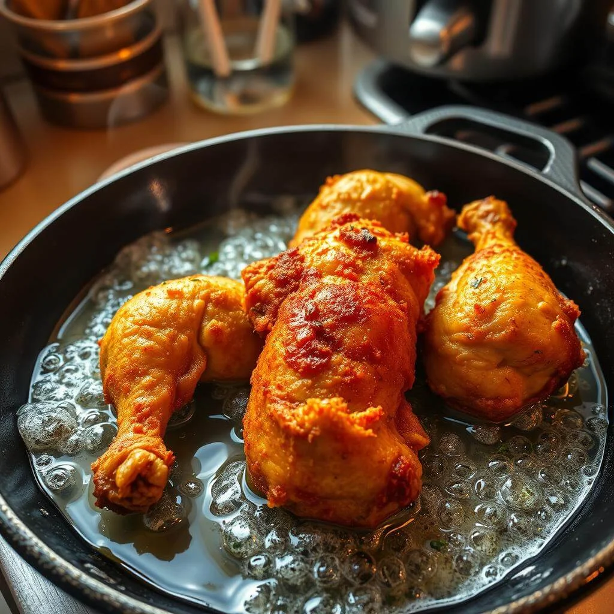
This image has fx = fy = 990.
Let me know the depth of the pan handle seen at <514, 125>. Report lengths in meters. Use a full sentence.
In camera coordinates, the pan handle seen at <514, 125> has a depth of 0.523 meters.
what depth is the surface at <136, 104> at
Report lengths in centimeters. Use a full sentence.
The range from the camera to the surface at <136, 104> is 62.8 centimeters.
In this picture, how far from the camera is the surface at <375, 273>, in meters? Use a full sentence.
Looking through the camera, the surface at <375, 273> is about 0.428 meters away.
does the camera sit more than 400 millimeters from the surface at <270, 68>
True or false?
true
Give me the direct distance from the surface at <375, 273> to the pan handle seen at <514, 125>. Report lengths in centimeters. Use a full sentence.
The pan handle seen at <514, 125> lies at a distance from the surface at <375, 273> of about 14.9 centimeters.
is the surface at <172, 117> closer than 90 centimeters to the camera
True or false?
true
